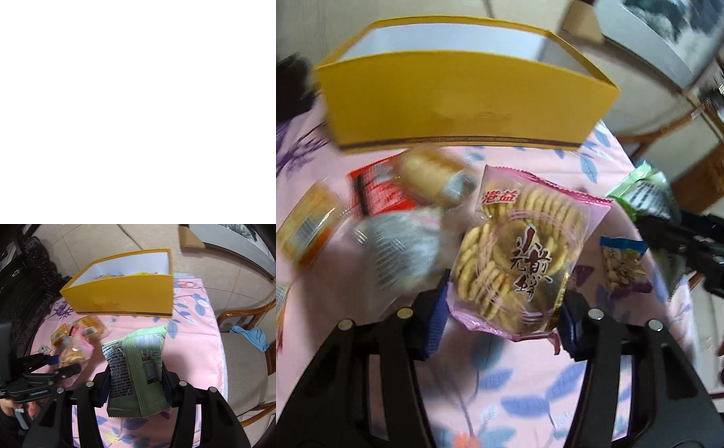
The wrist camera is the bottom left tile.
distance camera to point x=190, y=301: 10.5 inches
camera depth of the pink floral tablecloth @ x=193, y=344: 7.9 inches
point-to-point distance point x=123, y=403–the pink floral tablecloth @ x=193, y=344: 7.2 inches
